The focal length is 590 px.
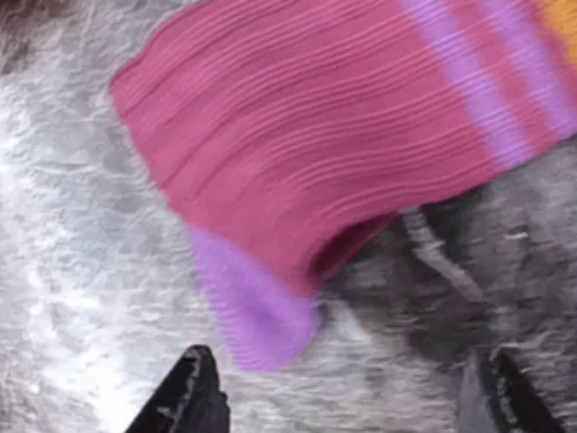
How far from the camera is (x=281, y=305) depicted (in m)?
0.161

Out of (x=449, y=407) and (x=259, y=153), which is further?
(x=449, y=407)

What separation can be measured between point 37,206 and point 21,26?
0.059 meters

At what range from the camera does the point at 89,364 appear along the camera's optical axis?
173 mm

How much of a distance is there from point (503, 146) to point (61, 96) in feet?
0.439

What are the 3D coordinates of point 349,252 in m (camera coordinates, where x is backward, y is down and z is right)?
(-0.153, 0.009, 0.016)

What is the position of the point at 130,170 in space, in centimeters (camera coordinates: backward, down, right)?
(-17.3, -1.3, -4.7)

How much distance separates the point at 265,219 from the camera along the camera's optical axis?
0.144 metres

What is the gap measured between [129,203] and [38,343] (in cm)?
5.4

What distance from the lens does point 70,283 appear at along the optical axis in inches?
6.82

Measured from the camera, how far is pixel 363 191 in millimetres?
144

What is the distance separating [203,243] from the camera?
0.161 metres

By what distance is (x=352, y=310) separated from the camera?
16.9cm

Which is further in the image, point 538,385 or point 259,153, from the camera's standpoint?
point 538,385

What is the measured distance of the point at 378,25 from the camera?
6.25 inches

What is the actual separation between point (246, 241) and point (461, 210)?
6.4 cm

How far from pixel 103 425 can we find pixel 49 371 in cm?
2.3

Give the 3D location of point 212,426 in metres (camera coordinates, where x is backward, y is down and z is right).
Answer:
(-0.063, 0.023, -0.009)

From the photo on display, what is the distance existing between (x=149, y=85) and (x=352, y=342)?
0.092m

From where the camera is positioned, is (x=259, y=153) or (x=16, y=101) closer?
(x=259, y=153)

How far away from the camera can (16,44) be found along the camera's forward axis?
0.176 meters
